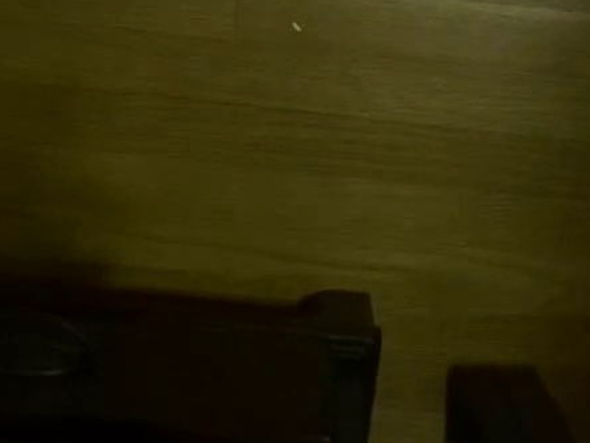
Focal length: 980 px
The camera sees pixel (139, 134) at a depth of 94.3 centimeters.
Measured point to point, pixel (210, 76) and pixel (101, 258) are 21.0 centimeters apart.
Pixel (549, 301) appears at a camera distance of 97.5 centimeters.
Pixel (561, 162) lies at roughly 93.9 centimeters from the camera.
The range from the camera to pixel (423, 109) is 92.9 centimeters.
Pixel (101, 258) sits 97.6 centimeters from the camera.
